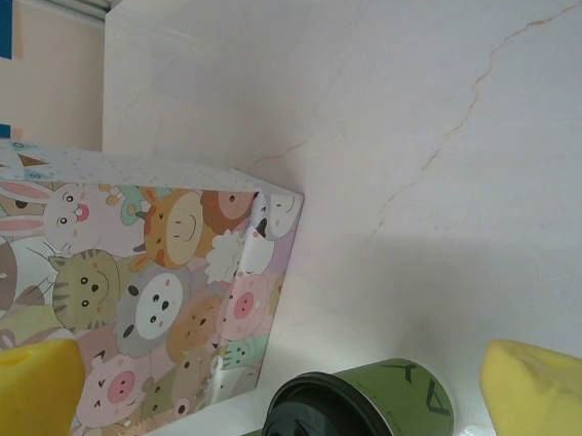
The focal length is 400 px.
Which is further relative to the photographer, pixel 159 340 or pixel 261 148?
pixel 261 148

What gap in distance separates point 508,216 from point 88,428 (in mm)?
312

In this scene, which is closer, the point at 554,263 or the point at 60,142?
the point at 554,263

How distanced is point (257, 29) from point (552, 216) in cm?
32.7

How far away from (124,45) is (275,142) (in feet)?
1.33

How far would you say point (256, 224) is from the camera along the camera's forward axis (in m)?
0.34

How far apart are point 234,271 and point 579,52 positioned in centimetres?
27.8

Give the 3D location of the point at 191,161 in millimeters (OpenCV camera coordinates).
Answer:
(-125, -71, 500)

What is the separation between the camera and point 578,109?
0.23 metres

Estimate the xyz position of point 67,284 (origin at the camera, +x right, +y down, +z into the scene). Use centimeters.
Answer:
(-13.2, 3.9, 23.2)

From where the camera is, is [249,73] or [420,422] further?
[249,73]

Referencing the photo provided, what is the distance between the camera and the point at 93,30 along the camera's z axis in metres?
0.73

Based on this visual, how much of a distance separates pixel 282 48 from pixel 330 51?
0.06 metres

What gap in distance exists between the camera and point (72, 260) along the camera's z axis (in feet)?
0.76

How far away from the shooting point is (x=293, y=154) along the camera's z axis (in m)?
0.38

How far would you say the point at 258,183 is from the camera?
1.172ft

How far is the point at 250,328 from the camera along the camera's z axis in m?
0.38

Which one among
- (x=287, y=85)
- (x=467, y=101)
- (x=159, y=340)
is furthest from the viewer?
(x=287, y=85)

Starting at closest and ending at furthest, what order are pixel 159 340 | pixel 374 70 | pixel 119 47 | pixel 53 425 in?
pixel 53 425 < pixel 159 340 < pixel 374 70 < pixel 119 47

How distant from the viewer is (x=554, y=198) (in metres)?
0.24

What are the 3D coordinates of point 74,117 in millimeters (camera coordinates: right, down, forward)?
(-391, -182, 709)

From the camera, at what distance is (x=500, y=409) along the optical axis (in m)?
0.09

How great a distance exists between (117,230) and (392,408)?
0.631ft
